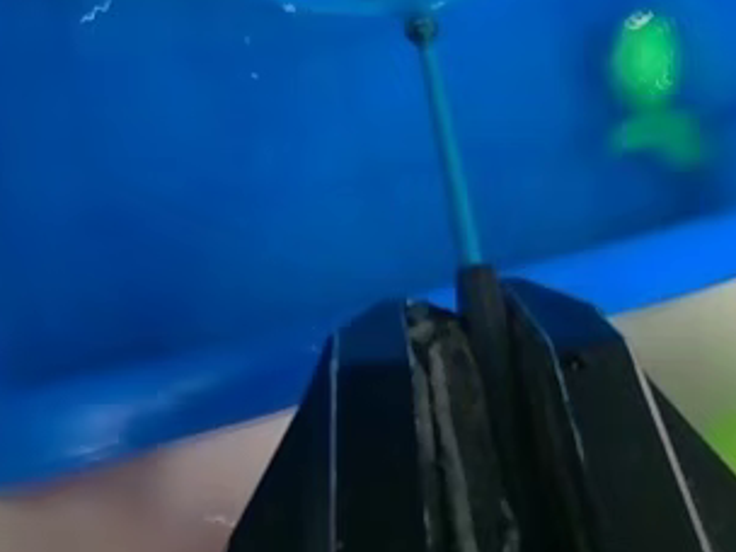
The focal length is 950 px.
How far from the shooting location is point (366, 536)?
6.1 cm

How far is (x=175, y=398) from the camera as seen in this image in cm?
11.7

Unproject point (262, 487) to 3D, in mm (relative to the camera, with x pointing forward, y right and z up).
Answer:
(67, -7, -15)

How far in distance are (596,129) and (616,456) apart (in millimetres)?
160

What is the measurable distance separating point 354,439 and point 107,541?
0.390 feet

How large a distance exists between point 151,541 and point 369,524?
0.12m

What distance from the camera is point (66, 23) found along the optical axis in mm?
185

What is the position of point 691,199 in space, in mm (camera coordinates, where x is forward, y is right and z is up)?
(215, 74, 17)

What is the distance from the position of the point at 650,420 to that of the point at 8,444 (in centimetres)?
7.7

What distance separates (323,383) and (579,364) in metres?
0.02

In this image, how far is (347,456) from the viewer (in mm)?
67

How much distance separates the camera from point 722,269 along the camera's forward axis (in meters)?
0.15

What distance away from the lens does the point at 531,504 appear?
2.68 inches

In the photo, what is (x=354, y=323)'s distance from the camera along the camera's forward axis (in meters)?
0.09

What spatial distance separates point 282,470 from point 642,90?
173 mm

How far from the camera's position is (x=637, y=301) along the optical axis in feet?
0.48

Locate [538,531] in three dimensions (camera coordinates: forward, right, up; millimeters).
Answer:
(66, 12, -18)

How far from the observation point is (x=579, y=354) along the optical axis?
0.242 feet
